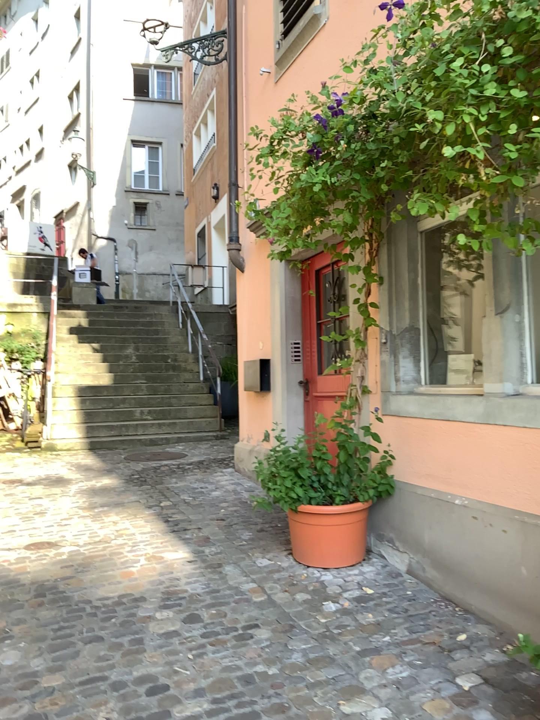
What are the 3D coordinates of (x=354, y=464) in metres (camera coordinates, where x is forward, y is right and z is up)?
(3.47, 0.48, -0.61)

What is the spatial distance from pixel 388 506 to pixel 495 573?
0.89 metres

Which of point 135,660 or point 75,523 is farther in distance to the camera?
point 75,523

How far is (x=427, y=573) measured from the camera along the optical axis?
306 centimetres

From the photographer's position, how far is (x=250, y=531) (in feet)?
12.9

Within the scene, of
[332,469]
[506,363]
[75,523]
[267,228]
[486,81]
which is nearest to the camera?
[486,81]

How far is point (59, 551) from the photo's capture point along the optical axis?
3.57m

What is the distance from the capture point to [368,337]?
11.8 feet

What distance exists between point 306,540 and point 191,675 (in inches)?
46.9

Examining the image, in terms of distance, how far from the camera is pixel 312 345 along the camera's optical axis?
189 inches

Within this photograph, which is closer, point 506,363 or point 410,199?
point 410,199

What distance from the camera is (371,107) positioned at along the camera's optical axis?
296cm

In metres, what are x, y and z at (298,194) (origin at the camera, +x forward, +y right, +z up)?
(3.39, 0.15, 0.93)

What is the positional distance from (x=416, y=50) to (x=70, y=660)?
2.73m

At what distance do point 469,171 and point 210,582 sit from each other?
234 cm

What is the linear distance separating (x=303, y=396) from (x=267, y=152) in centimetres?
214

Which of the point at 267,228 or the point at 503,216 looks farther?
the point at 267,228

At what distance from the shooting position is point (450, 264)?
3701mm

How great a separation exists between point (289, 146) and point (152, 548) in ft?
8.15

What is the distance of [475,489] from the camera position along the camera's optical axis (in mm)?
2818

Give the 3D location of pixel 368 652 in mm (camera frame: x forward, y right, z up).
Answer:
(2439, 396, -1198)

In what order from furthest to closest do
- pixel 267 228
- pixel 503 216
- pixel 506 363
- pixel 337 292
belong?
pixel 337 292 > pixel 267 228 > pixel 506 363 > pixel 503 216

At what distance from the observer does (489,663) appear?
2330mm
